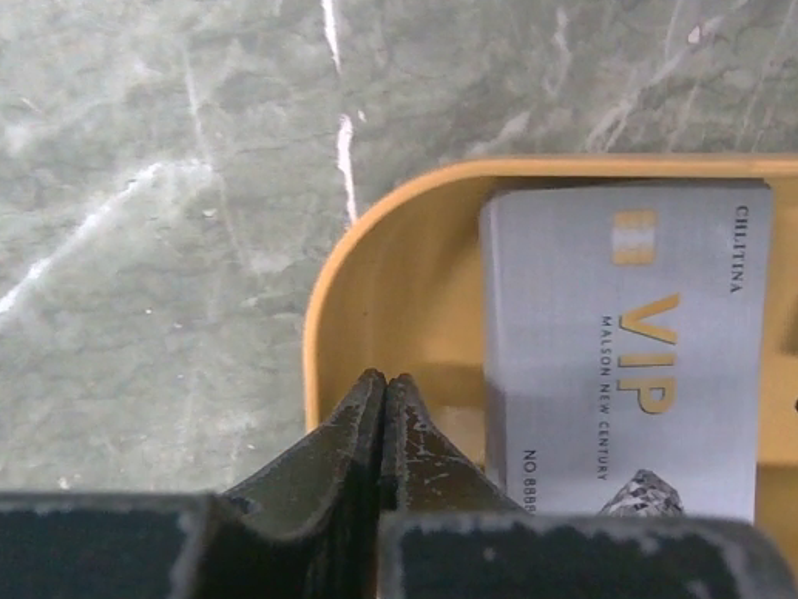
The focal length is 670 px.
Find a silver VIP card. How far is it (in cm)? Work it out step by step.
Pixel: (624, 263)
Edges: (487, 340), (759, 350)
Apparent size = √((759 − 487)² + (350 − 340)²) = 272 px
Actual size ≈ 5.7 cm
Distance = focal length × actual size ÷ apparent size = 670 × 5.7 ÷ 272 = 14.0 cm
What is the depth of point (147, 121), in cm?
16.3
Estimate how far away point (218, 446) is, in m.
0.18
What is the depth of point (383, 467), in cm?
9.3
